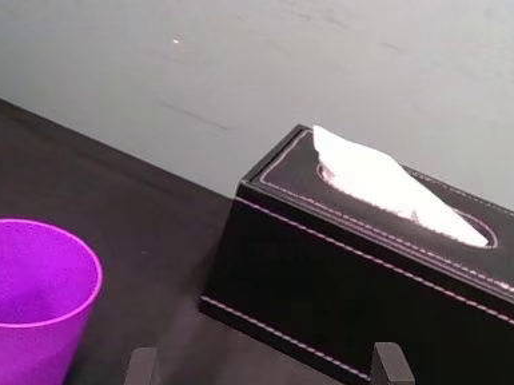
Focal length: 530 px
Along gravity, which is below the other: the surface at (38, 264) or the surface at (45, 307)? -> the surface at (45, 307)
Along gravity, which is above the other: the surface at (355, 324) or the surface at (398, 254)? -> the surface at (398, 254)
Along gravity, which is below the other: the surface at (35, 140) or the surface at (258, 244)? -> the surface at (35, 140)
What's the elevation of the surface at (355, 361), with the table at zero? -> 1.9 cm
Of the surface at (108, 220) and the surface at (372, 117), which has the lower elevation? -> the surface at (108, 220)
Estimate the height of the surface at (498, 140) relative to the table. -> 7.6 cm
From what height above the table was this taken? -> 22.2 cm
